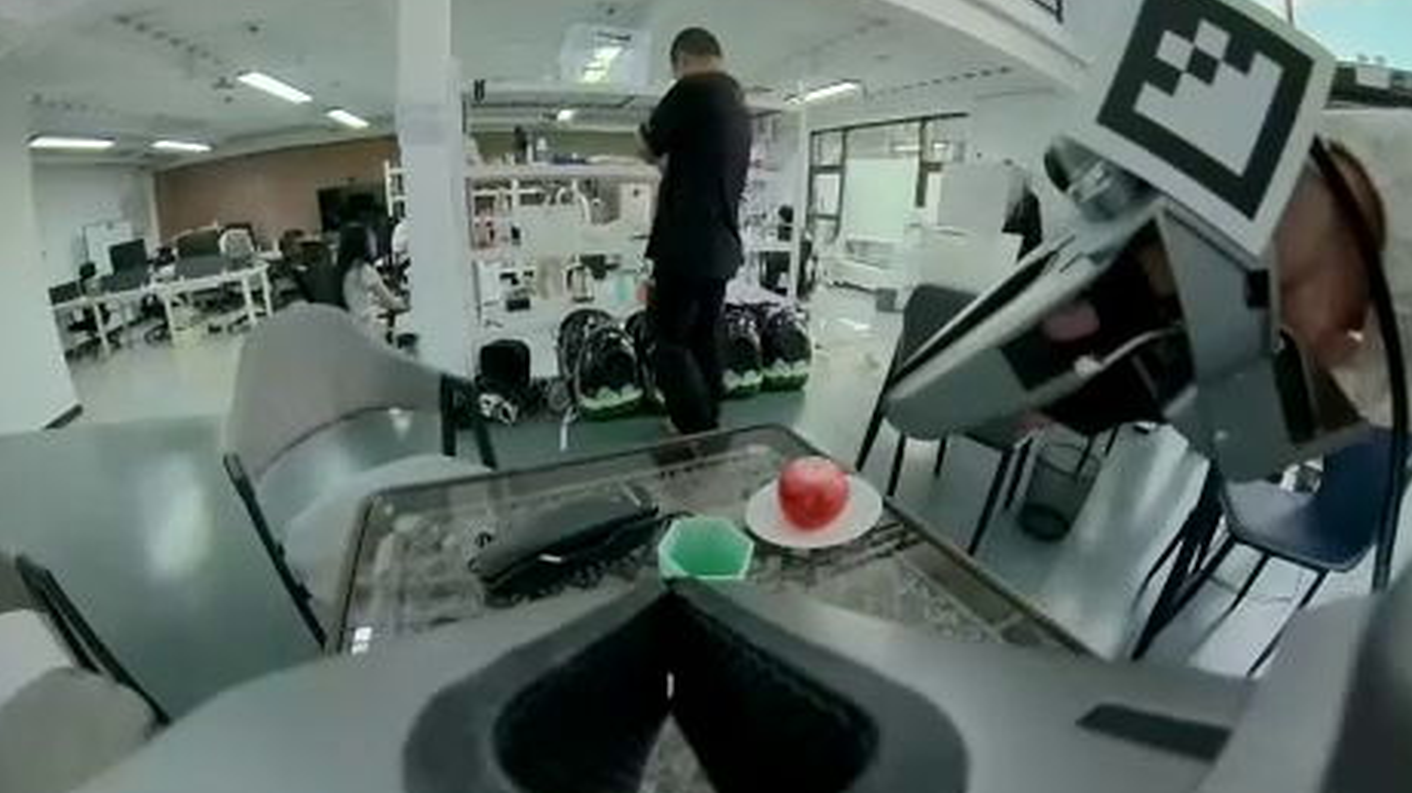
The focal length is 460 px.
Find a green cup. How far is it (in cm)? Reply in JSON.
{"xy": [706, 549], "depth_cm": 34.7}
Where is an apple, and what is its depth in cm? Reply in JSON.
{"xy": [813, 488], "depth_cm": 46.9}
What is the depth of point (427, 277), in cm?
211.0
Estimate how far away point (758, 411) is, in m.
2.235
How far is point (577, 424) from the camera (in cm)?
207.3
